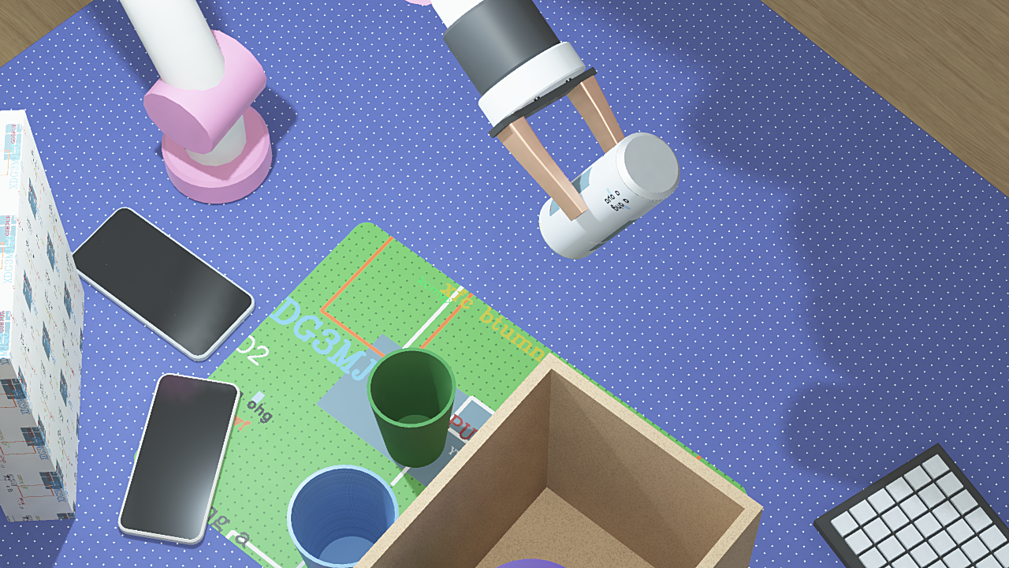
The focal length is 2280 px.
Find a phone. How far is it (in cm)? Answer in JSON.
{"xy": [162, 284], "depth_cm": 199.5}
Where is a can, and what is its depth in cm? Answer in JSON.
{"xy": [612, 195], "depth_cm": 166.0}
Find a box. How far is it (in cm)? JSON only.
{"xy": [36, 338], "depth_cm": 175.4}
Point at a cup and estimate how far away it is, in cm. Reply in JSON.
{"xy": [340, 515], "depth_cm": 185.3}
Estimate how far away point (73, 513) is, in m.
1.888
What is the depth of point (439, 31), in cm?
213.8
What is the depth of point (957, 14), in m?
3.302
